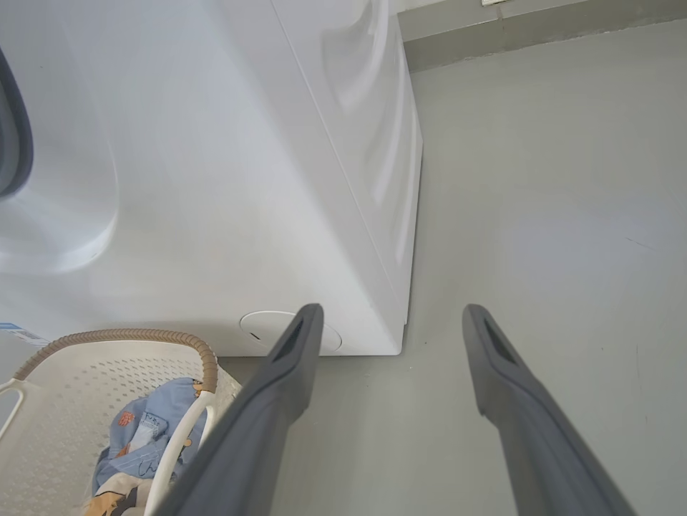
So how far away from us is the point at (x=99, y=218) in this picture? Use a full sentence.
The distance between the camera and the point at (x=99, y=218) comes out to 28.9 centimeters.
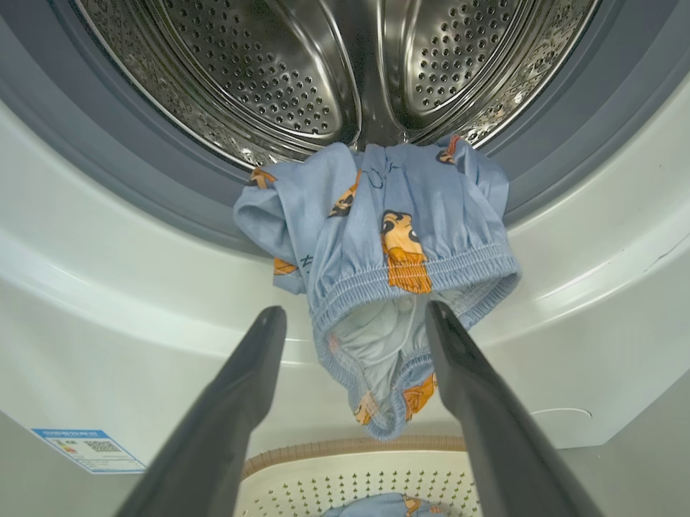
So how far away from us is the point at (x=422, y=449) in this picture? Use a full sentence.
The distance between the camera and the point at (x=422, y=449) comes out to 30.0 centimeters.
